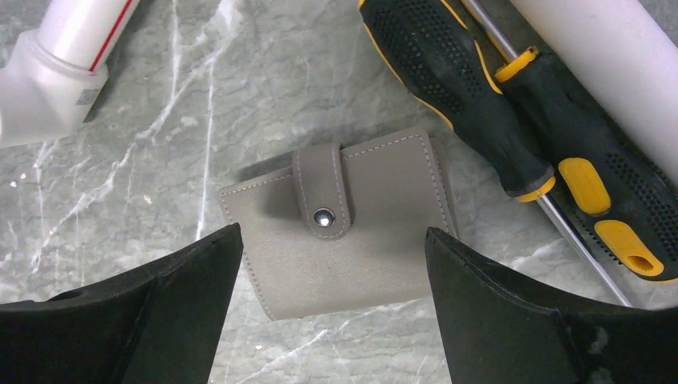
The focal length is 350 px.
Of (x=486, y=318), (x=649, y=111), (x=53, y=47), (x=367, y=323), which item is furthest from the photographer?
(x=367, y=323)

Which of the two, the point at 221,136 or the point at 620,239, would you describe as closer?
the point at 620,239

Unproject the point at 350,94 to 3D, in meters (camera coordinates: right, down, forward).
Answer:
(0.002, -0.043, 0.156)

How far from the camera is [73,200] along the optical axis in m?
0.204

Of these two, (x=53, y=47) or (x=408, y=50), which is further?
(x=53, y=47)

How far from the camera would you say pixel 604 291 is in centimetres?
15.8

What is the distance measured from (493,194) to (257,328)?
0.151 metres

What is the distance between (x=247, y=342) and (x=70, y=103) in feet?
0.514

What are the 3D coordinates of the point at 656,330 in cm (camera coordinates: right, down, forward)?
(3.8, 1.7, 4.2)

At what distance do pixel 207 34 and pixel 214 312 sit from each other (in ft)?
0.405

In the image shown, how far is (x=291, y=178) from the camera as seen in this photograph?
15.9 cm

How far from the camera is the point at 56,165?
199 mm

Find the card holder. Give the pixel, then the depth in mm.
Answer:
(352, 240), 165 mm

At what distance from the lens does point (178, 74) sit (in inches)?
6.65

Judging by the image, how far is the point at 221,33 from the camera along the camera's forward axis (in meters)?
0.159

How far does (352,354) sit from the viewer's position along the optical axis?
19.6cm

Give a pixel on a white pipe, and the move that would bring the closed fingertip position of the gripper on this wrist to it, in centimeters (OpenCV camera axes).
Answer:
(608, 48), offset (9.1, -6.5, -3.8)

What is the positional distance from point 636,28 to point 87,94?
0.221 metres

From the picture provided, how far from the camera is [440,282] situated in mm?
124
